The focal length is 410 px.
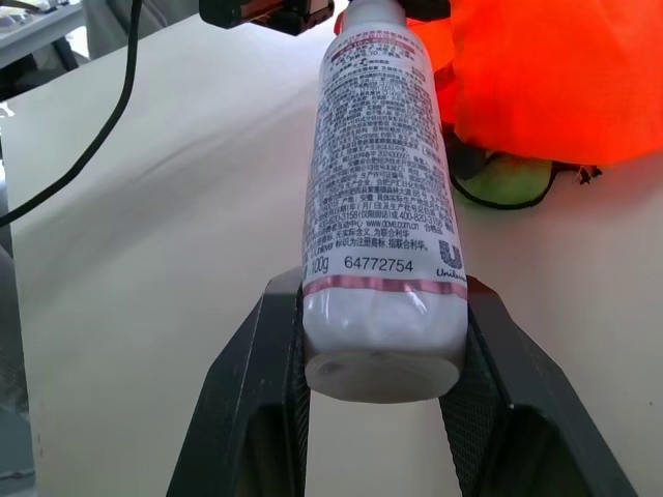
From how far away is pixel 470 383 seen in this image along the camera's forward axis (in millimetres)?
64

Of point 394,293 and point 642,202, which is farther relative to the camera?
point 642,202

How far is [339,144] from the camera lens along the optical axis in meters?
0.084

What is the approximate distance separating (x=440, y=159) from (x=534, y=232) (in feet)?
0.337

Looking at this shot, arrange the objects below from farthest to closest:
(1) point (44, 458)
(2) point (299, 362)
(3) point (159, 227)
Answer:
(3) point (159, 227), (1) point (44, 458), (2) point (299, 362)

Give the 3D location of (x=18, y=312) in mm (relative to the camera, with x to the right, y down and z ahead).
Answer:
(-175, 36, 230)

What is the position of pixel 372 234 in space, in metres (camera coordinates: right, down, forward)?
(0.008, -0.002, 0.069)

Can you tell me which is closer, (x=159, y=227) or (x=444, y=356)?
(x=444, y=356)

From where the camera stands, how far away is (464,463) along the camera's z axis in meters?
0.067

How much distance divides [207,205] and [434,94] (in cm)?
16.9

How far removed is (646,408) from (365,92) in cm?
11.9

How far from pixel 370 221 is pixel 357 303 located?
1.5 cm

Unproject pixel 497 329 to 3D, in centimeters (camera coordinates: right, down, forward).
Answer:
(2.7, 1.3, 6.5)

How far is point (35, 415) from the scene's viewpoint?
17.6 cm

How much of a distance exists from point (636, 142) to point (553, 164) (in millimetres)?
31

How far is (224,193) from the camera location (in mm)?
247

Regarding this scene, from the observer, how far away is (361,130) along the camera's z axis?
0.084m

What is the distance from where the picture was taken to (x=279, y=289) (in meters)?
0.074

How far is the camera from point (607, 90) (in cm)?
15.5

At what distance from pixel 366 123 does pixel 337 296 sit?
1.56 inches

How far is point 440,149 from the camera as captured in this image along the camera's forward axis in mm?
91

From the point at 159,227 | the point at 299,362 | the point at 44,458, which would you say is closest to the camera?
the point at 299,362
